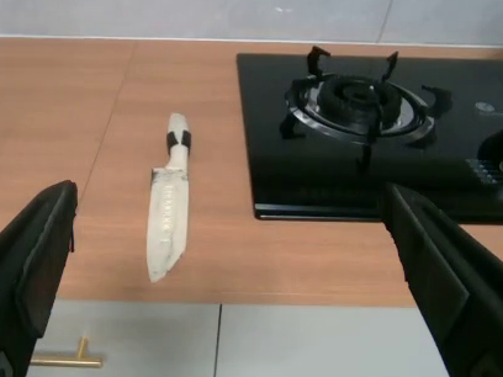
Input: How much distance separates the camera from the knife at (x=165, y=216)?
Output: around 44.1 centimetres
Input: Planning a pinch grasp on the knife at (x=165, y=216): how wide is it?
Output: around 4.4 centimetres
